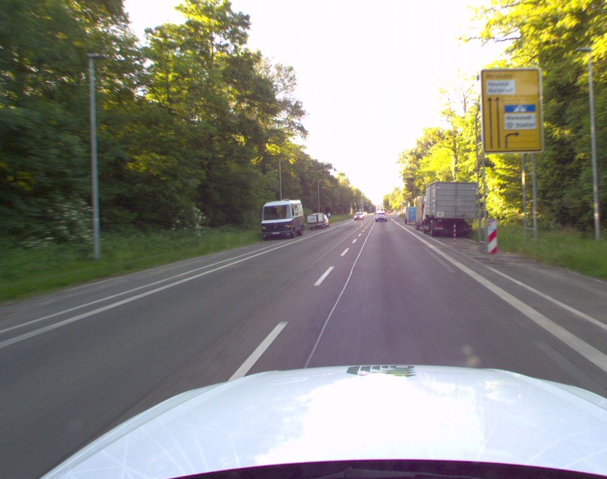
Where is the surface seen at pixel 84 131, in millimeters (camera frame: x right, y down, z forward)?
(-10389, -5293, 21959)

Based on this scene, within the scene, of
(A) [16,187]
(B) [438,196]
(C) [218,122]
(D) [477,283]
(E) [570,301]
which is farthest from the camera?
(C) [218,122]

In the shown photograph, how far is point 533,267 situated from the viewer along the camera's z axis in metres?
10.5

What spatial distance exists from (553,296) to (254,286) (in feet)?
19.4

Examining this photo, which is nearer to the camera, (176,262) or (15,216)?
(176,262)

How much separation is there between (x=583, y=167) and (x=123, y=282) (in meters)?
19.0

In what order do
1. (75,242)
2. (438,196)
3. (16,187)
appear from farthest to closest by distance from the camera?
(438,196) → (75,242) → (16,187)

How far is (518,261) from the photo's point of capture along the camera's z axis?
1153 centimetres

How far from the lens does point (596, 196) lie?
52.2 feet

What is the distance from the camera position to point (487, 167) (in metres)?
31.7

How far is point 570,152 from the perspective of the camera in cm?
2053

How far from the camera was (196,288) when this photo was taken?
32.0ft

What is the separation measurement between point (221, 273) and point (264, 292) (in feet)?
12.4

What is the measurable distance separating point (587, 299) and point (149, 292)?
8.63 m

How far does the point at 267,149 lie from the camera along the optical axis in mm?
59560

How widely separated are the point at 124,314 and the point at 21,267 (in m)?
9.93

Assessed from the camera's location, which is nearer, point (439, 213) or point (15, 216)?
point (15, 216)

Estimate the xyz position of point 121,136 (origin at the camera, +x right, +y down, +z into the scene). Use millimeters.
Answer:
(-9620, -5617, 24184)

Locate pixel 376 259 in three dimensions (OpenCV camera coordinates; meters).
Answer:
(2.37, 0.62, 12.96)

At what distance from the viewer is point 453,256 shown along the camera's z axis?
43.0 feet

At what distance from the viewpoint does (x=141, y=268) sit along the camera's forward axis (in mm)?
15344

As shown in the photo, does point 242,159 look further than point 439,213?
Yes

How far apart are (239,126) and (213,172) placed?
7.00 m
